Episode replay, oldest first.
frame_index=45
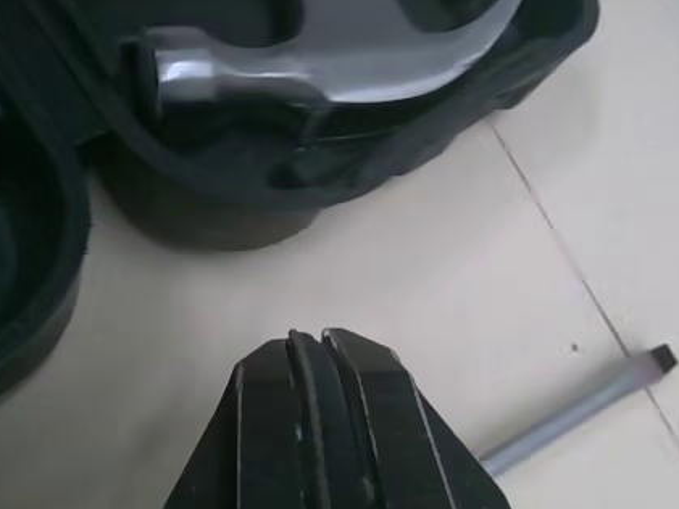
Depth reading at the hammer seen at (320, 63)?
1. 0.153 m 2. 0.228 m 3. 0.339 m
1
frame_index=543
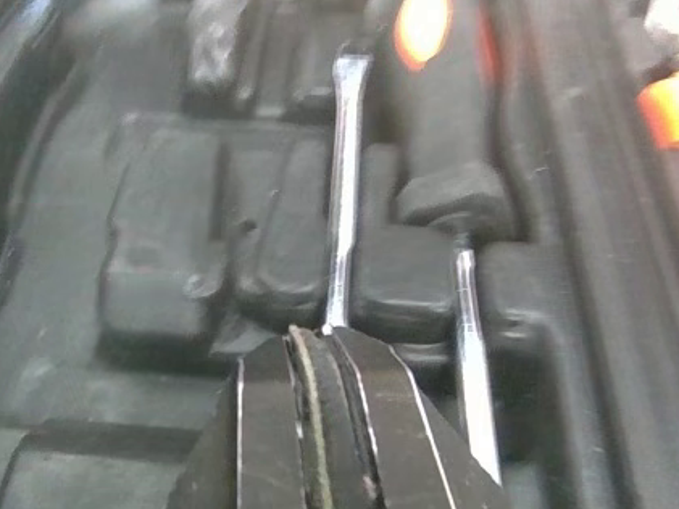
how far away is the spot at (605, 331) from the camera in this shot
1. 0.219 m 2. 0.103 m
2
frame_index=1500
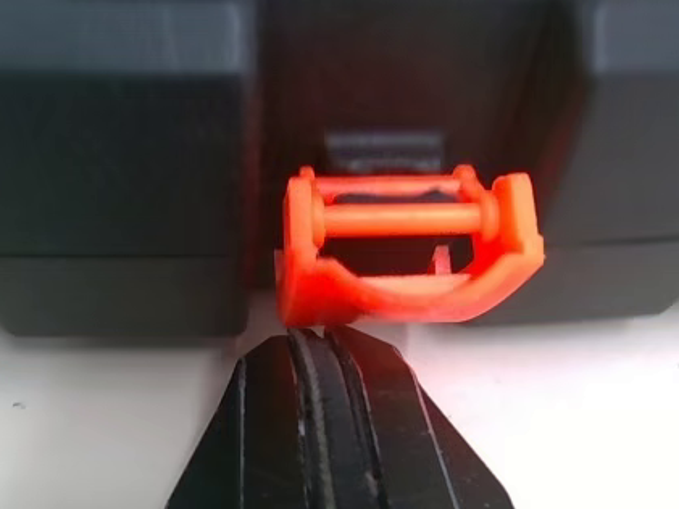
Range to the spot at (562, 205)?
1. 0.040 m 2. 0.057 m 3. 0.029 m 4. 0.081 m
4
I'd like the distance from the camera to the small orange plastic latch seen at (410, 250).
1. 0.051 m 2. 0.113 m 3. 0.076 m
3
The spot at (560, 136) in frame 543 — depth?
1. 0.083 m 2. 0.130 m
2
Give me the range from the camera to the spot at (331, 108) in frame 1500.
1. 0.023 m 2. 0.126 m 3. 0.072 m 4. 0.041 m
3
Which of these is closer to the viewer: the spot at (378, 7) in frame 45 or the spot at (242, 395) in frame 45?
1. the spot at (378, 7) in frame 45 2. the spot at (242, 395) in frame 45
2
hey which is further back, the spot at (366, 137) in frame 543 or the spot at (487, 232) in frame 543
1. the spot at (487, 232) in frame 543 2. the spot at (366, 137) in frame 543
2
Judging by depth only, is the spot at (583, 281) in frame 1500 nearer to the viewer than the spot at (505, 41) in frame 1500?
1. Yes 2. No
2
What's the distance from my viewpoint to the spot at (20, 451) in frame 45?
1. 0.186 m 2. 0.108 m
2
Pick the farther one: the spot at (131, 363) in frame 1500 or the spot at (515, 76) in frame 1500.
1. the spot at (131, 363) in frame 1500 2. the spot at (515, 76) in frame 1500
1
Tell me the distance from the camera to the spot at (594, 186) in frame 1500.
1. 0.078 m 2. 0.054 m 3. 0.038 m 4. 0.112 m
1
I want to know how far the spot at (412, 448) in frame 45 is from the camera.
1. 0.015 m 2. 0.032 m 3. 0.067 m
3
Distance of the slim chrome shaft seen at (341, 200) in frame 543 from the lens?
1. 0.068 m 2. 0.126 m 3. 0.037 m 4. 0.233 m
2
